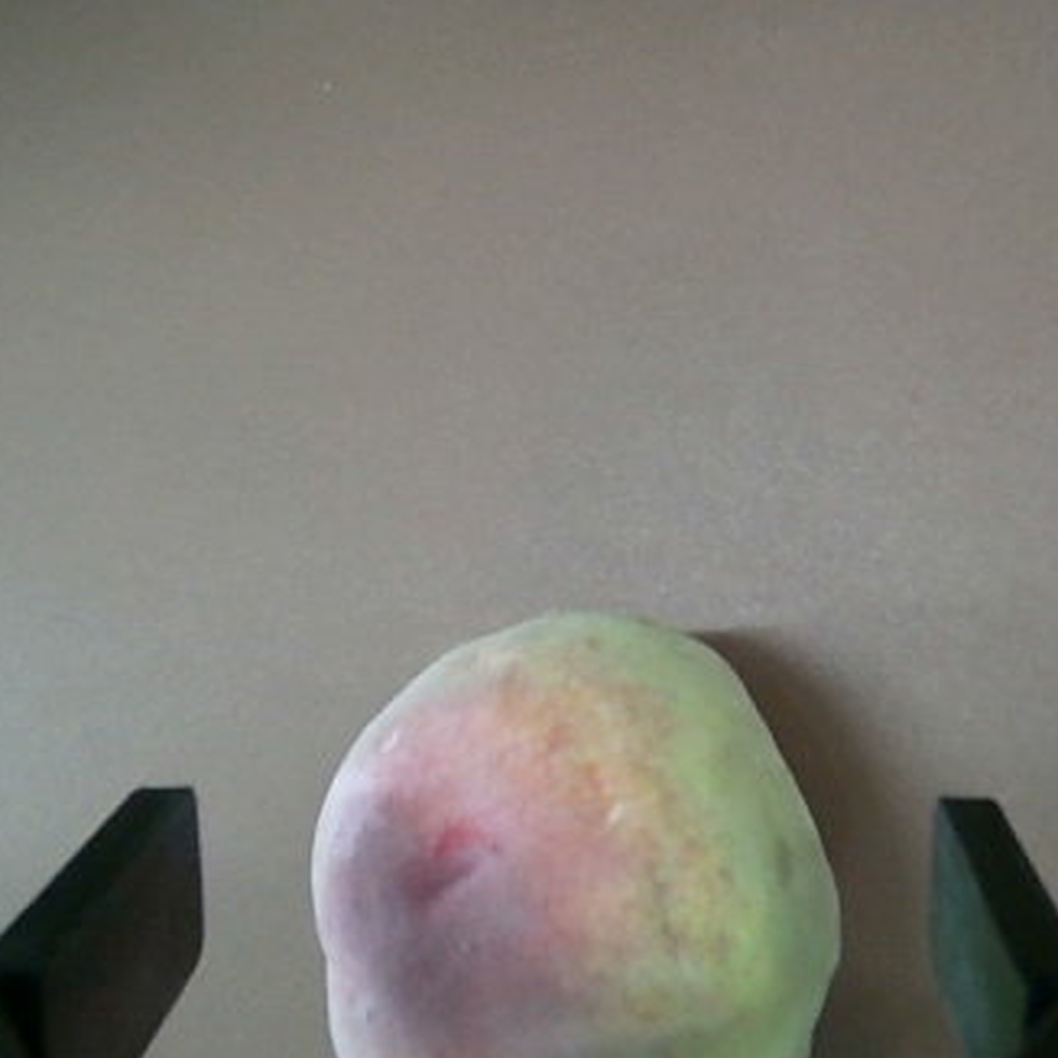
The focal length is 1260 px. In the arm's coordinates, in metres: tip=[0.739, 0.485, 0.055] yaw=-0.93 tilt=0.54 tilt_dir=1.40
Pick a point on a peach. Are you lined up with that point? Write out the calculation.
Peach: at (579, 887)
Going straight down, the gripper lands at: (577, 825)
Error right in the image ≈ 0.005 m
Error up in the image ≈ -0.006 m
Image right, in the arm's axes = (cos(yaw), sin(yaw)) = (cos(-0.93), sin(-0.93)) = (0.598, -0.802)
Image up, in the arm's axes = (-sin(yaw), cos(yaw)) = (0.802, 0.598)
Move = error right × image right + error up × image up = 0.005 × (0.598, -0.802) + (-0.006) × (0.802, 0.598) = (-0.002, -0.008) m
Target = tip + move = (0.739, 0.485) + (-0.002, -0.008) = (0.737, 0.477) m
Distance to move = √((-0.002)² + (-0.008)²) = 0.008 m
Lined up (within 0.02 m)? 0.008 < 0.02, so yes
